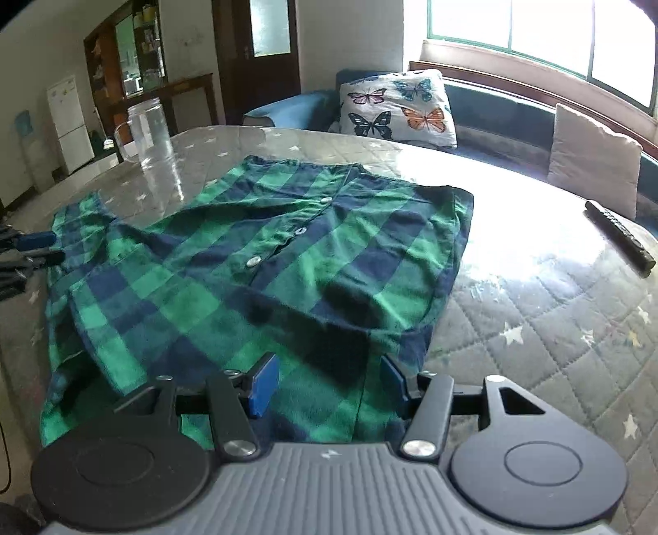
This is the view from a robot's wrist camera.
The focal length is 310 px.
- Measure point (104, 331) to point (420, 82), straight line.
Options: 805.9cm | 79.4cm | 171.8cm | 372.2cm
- 171.8cm
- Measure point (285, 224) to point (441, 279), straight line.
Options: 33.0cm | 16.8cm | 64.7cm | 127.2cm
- 16.8cm
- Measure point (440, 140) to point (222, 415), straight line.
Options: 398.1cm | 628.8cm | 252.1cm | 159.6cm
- 159.6cm
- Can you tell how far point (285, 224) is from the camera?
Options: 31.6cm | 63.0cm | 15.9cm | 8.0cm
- 31.6cm
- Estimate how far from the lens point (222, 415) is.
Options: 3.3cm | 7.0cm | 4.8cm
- 7.0cm
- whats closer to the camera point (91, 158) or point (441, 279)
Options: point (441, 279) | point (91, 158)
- point (441, 279)
